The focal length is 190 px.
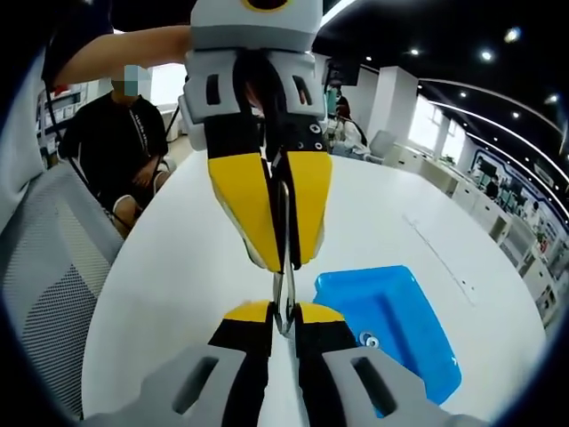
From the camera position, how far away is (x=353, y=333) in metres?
0.166

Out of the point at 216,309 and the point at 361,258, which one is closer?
the point at 216,309

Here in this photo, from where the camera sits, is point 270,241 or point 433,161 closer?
point 270,241

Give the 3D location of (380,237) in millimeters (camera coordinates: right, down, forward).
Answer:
(176, 39, 323)

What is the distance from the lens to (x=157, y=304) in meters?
0.154

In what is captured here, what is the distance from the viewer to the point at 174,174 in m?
0.414

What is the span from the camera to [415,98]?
2.900 m

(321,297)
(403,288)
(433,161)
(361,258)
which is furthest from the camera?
(433,161)

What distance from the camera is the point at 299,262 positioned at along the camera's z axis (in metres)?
0.075

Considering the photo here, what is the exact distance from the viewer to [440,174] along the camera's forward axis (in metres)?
2.200

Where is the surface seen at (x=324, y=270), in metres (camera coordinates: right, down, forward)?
(0.050, 0.071, 0.242)

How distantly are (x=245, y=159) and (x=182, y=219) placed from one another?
26.4 cm

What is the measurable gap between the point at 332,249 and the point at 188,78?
10.72 inches

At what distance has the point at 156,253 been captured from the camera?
211 millimetres

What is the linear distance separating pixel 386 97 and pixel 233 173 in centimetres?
455.9

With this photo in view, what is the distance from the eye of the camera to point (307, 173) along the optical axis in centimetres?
7.7

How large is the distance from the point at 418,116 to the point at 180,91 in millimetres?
5997
